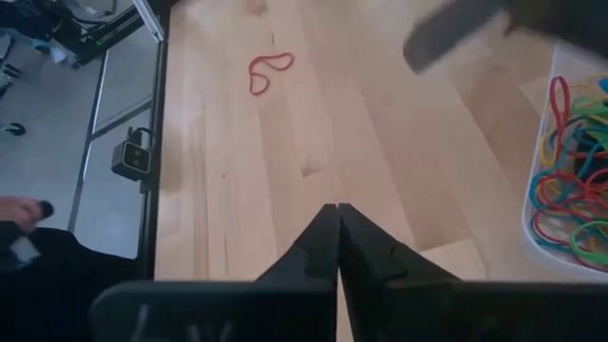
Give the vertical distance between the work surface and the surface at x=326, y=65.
~0.0 cm.
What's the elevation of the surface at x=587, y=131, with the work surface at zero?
~2.2 cm.
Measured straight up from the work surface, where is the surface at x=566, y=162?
~2.0 cm.
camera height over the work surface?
~30.1 cm.
